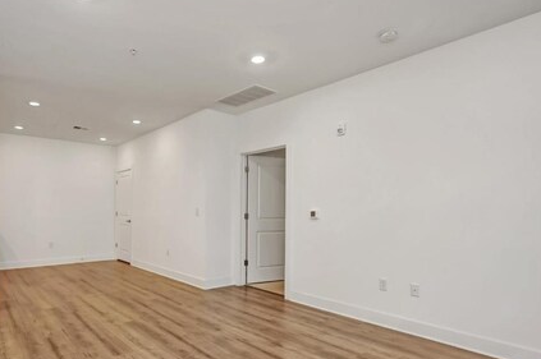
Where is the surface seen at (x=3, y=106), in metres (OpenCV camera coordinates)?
(-3.94, -1.08, 4.51)

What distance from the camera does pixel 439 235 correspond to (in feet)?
11.0

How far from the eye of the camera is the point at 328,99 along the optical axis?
434 centimetres

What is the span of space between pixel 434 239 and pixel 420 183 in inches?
21.4

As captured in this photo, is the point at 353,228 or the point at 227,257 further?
the point at 227,257

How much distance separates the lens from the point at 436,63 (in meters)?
3.53

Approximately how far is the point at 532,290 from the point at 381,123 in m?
1.93

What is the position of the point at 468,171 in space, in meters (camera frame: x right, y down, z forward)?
(1.65, -0.04, 3.25)

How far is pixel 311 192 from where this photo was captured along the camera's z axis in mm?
4398

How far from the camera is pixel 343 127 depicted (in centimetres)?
416

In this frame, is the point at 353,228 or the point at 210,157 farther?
the point at 210,157

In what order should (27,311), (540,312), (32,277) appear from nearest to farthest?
(540,312) < (27,311) < (32,277)

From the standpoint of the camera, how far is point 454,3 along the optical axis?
2.86 metres

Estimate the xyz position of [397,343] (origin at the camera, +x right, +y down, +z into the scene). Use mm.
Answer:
(1114, 1494, 3131)

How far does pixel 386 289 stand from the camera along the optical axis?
3.61 meters

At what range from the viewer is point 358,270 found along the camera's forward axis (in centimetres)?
385

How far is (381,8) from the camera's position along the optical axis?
2.84 meters

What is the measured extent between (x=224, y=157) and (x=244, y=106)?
83 cm

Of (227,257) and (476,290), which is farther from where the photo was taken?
(227,257)

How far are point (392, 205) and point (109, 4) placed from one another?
310 cm

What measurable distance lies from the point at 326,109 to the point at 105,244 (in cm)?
588

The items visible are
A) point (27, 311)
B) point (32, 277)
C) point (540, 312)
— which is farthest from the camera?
point (32, 277)

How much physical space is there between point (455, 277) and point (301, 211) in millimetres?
1841
